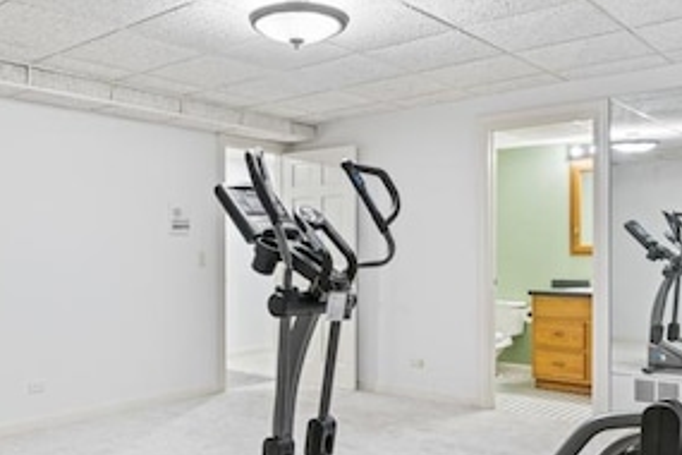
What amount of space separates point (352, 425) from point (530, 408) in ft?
4.99

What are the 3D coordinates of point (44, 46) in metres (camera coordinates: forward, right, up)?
(3.96, -1.69, 1.03)

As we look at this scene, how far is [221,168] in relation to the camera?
6.13m

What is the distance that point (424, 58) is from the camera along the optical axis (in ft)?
15.0

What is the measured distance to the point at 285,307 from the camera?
2.85 metres

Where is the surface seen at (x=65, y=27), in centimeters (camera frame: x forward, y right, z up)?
(364, -144, 104)

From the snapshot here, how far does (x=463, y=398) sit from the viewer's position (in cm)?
575

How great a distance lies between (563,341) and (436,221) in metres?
1.67

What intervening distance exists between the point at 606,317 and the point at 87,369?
3.60 meters

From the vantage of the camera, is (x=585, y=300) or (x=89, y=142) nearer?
(x=89, y=142)

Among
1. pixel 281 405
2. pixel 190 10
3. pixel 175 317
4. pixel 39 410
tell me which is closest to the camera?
pixel 281 405

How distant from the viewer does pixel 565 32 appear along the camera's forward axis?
4.16 m

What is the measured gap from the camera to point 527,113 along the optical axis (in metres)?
5.56

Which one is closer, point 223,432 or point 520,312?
point 223,432

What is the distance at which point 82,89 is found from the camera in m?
4.67

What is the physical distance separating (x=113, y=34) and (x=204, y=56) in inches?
24.7

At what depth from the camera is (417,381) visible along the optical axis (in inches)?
236

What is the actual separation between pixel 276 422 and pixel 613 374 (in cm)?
305

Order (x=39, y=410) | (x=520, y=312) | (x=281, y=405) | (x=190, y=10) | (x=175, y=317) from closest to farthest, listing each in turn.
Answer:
(x=281, y=405)
(x=190, y=10)
(x=39, y=410)
(x=175, y=317)
(x=520, y=312)

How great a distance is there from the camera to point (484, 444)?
15.1 feet

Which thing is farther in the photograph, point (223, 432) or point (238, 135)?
point (238, 135)

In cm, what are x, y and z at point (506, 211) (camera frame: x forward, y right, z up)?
(808, 167, 15)

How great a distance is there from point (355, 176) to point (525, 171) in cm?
532
